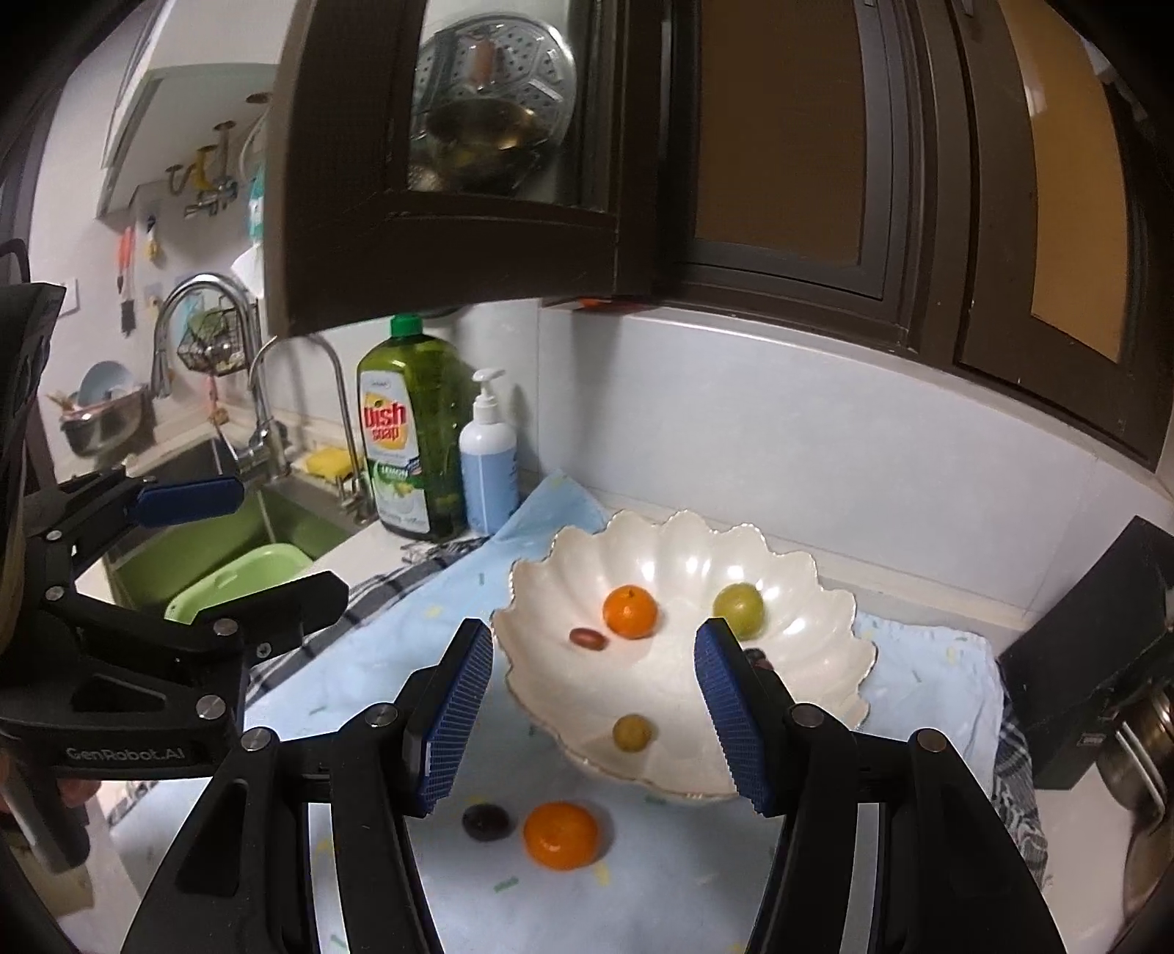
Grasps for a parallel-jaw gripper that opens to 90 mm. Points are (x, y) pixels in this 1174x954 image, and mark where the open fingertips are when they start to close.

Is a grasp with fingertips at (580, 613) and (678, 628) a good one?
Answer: Yes

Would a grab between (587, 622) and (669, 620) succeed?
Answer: Yes

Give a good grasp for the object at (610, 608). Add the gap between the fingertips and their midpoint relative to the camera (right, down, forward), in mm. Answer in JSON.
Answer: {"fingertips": [[579, 616], [677, 623]], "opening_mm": 84, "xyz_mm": [30, 99, 377]}

